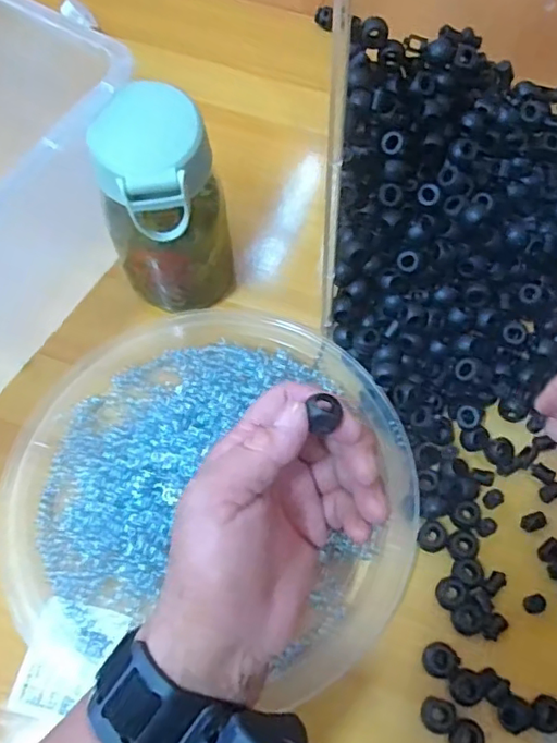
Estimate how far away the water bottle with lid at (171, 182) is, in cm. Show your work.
Edges: (134, 80), (191, 310)
Actual size ≈ 14.0 cm
Apparent size = √((191 - 134)² + (310 - 80)²) = 237 px
Focal length ≈ 630 px
Depth = focal length × actual size / apparent size = 630 × 14.0 / 237 = 37.2 cm
